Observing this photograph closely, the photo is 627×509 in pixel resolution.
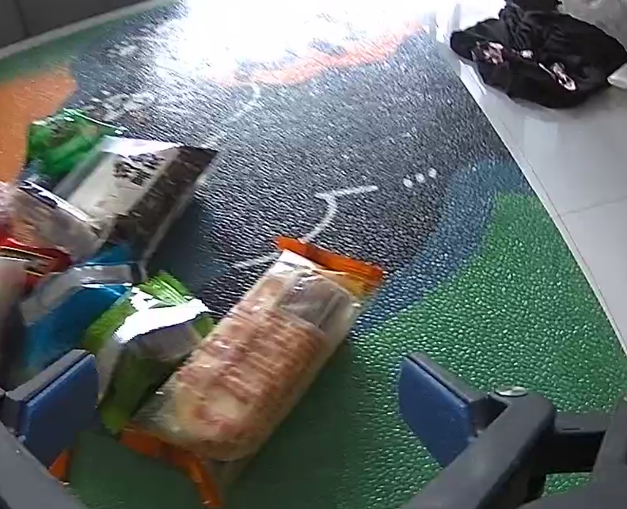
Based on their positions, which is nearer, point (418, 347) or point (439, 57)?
point (418, 347)

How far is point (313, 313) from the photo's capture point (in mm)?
208

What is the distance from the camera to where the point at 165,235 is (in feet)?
0.91

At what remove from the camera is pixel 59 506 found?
59mm

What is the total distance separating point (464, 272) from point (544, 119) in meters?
1.30

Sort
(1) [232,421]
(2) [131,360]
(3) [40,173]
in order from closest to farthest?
1. (1) [232,421]
2. (2) [131,360]
3. (3) [40,173]

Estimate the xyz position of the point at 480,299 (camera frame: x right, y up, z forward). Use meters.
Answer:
(0.066, -0.018, 0.227)

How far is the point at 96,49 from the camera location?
424 mm

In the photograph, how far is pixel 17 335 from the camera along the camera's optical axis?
0.24m

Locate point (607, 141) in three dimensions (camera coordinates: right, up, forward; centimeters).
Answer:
(72.1, 26.1, 129.1)

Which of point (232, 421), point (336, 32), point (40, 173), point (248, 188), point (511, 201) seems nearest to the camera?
point (232, 421)

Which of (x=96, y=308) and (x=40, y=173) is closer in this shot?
(x=96, y=308)

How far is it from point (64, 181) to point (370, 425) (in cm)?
20.1

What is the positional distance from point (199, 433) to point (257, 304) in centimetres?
5.3

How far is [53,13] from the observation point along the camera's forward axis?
609mm

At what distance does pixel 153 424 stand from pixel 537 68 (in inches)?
58.06

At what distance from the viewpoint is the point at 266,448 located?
20.2 centimetres

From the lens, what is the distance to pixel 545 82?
4.542 feet

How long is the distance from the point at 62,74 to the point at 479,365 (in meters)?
0.37

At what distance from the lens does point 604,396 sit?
0.19 metres

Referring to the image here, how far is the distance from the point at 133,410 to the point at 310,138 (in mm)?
168

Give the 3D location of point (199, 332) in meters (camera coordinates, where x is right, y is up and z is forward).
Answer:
(-0.043, -0.030, 0.222)

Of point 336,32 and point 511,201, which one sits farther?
point 336,32
